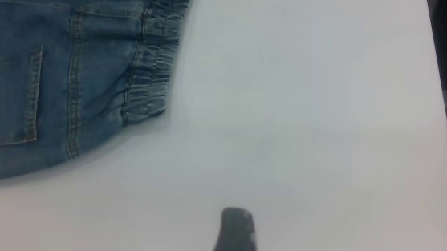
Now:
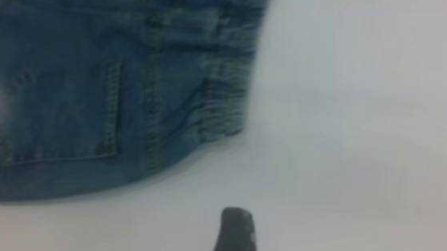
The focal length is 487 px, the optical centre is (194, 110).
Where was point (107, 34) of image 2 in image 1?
[31, 25]
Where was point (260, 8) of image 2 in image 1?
[185, 0]
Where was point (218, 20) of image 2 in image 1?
[143, 11]
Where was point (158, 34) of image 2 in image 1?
[83, 23]
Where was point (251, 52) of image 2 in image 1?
[175, 41]
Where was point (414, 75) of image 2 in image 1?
[326, 60]
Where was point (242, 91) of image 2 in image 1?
[166, 76]
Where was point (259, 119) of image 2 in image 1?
[183, 103]
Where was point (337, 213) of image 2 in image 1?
[256, 187]
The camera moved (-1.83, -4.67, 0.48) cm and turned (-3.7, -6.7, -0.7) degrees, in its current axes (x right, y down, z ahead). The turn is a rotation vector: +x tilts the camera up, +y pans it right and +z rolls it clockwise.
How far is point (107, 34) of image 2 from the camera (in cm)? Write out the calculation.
Match in image 1: (31, 25)
Lens distortion: small
Corrected for the turn = (31, 25) rotated by (3.7, 6.7, 0.7) degrees = (92, -6)
Disparity in y = -6 - 34 = -40 px
Pixels from centre = -6 - 110 = -116 px
Depth = (focal length * move down - pixels from centre * move ahead) / disparity = (487 * (-4.67) - (-116) * 0.48) / (-40) = (-2274.29 - (-55.68)) / (-40) = -2218.61 / (-40) = 55.5 cm
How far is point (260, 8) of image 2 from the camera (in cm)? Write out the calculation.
Match in image 1: (185, 0)
Lens distortion: small
Corrected for the turn = (185, 0) rotated by (3.7, 6.7, 0.7) degrees = (244, -34)
Disparity in y = -34 - 8 = -42 px
Pixels from centre = -34 - 110 = -144 px
Depth = (focal length * move down - pixels from centre * move ahead) / disparity = (487 * (-4.67) - (-144) * 0.48) / (-42) = (-2274.29 - (-69.12)) / (-42) = -2205.17 / (-42) = 52.5 cm
